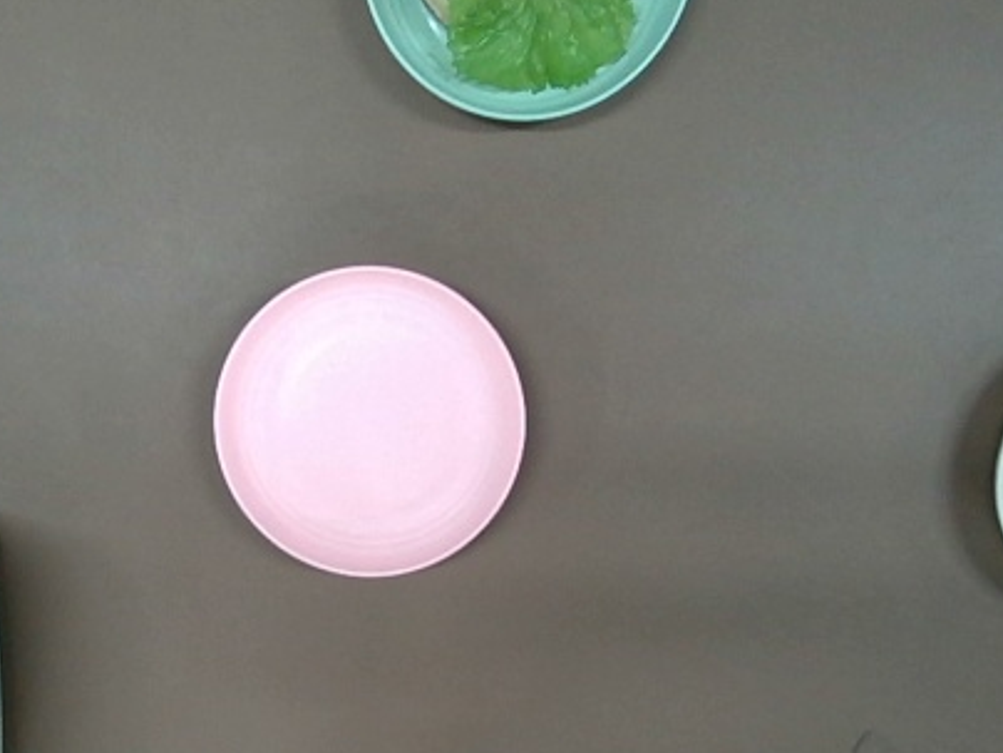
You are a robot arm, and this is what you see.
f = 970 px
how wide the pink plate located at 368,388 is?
Roughly 19.8 cm
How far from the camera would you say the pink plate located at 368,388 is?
Roughly 63.0 cm
